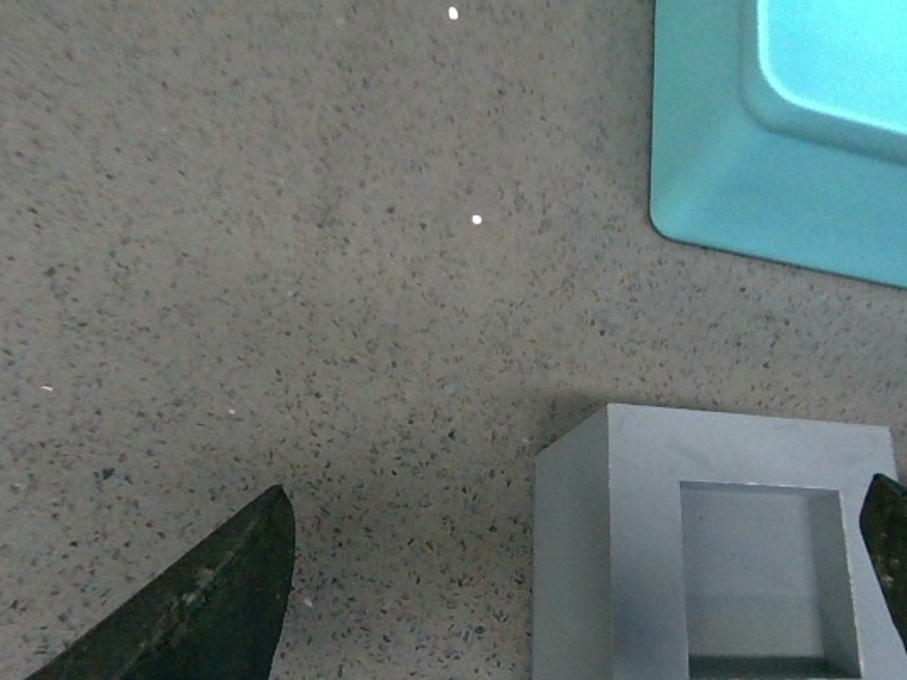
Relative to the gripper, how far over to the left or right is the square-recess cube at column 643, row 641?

right: 0.024 metres

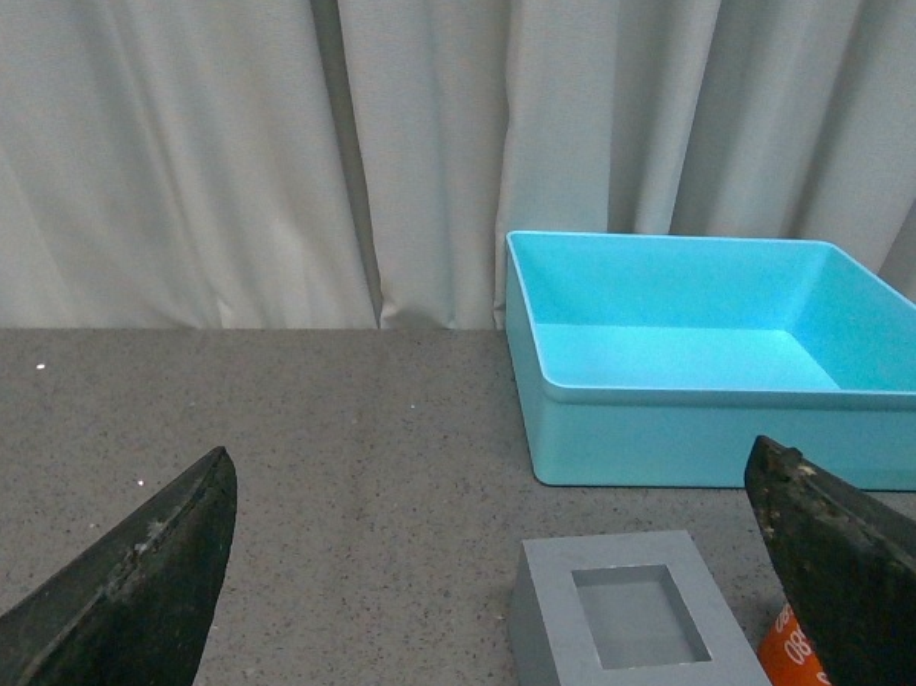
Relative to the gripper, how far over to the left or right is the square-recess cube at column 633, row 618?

right: 0.091 metres

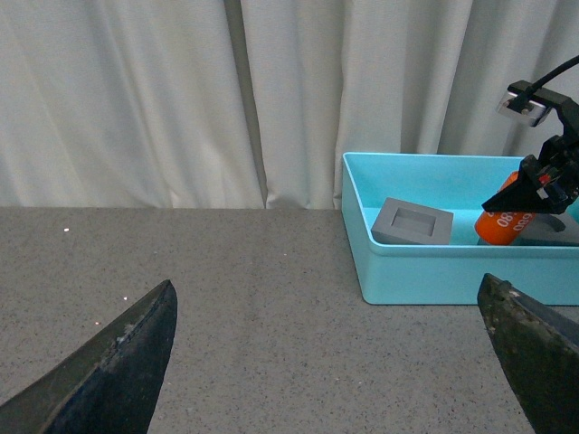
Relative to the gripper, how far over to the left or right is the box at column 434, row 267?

right: 0.153 metres

